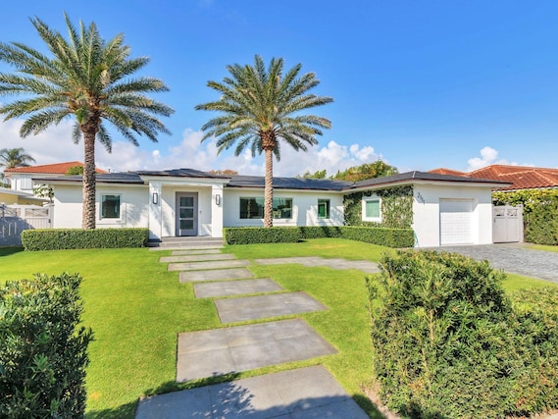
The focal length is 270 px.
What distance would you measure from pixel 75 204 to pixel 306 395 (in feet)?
58.6

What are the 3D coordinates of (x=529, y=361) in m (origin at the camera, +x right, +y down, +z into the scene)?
(2.31, 1.40, 2.50)

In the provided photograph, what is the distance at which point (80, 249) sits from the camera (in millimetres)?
13168

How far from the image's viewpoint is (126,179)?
54.6ft

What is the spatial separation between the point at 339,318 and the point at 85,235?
13384 mm

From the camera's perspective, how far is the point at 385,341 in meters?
2.82

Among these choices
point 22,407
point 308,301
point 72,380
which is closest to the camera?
point 22,407

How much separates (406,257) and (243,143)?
16133mm

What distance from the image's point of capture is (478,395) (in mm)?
2292

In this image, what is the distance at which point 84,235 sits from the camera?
13371 millimetres

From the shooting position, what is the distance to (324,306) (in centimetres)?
558

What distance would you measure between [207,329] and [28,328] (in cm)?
329

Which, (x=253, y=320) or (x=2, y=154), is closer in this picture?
(x=253, y=320)

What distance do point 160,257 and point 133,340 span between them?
7.74 m

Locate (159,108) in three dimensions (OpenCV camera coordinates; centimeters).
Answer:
(-623, -528, 1447)

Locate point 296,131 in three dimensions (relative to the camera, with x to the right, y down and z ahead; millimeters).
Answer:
(1058, -4585, 16249)

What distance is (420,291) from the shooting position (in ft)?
8.02

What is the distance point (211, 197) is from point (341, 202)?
9759 mm

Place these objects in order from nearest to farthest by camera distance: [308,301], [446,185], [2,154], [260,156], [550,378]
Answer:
[550,378], [308,301], [446,185], [260,156], [2,154]

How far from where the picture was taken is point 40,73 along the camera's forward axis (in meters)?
12.1

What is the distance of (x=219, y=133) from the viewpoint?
16.2m

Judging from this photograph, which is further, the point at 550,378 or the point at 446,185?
the point at 446,185

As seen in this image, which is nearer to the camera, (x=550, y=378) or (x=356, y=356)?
(x=550, y=378)
